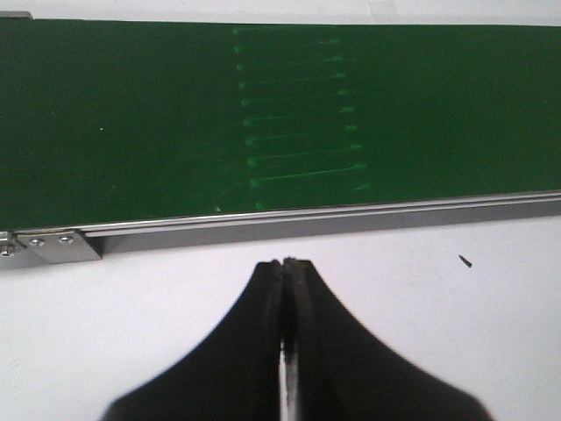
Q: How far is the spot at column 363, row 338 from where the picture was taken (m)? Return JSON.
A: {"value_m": 0.077}
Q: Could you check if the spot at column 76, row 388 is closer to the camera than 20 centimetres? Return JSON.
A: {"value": false}
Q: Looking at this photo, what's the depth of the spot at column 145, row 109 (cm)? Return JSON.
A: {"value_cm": 28.2}
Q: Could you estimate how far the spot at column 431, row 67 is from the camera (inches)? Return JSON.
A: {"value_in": 13.1}
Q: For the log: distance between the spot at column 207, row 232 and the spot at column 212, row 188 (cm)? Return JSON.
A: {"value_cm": 7.1}
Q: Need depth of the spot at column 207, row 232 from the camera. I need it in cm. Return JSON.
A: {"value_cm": 33.0}
